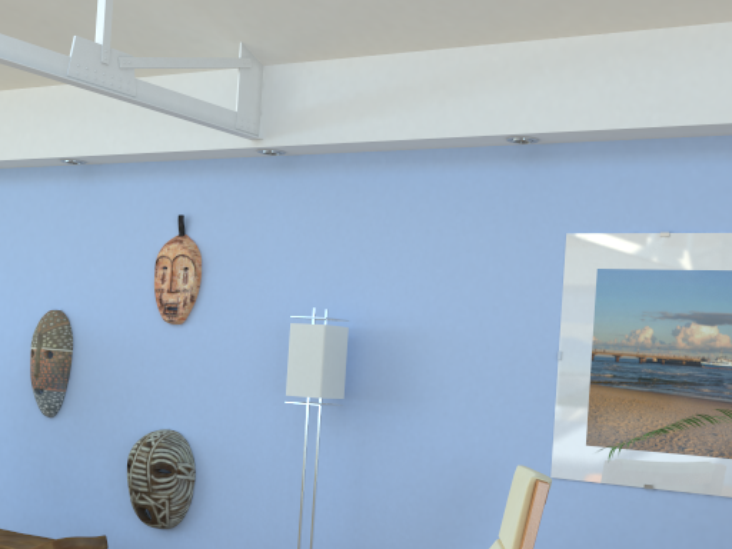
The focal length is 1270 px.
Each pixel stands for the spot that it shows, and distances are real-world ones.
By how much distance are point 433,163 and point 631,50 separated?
98cm

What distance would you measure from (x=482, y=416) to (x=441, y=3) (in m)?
1.59

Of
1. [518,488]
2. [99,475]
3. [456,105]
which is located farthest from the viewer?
[99,475]

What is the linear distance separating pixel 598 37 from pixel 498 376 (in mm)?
1334

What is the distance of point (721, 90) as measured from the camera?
14.5 feet

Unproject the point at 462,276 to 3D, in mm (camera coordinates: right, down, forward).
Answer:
(388, 10, 5122)

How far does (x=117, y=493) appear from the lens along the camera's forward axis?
6.00 m

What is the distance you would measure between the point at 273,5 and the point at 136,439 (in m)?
2.17

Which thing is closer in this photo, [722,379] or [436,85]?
[722,379]

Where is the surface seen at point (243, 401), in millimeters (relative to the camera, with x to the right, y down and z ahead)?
(-548, 567, 5648)

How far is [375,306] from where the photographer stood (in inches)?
210

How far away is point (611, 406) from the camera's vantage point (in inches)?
186

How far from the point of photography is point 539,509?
383 centimetres

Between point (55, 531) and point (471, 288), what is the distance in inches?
101

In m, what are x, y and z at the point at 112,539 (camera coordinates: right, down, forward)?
(-1.22, 1.27, 5.99)

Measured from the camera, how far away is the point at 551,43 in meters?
4.79

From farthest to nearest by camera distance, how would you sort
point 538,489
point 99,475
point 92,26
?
point 99,475
point 92,26
point 538,489

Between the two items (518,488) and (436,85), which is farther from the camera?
(436,85)

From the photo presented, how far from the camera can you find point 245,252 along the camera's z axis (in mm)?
5723

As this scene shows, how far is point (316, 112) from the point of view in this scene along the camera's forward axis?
5341 mm

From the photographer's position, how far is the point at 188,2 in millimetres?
5208

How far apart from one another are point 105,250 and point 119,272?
146 millimetres

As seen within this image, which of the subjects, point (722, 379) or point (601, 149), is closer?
point (722, 379)
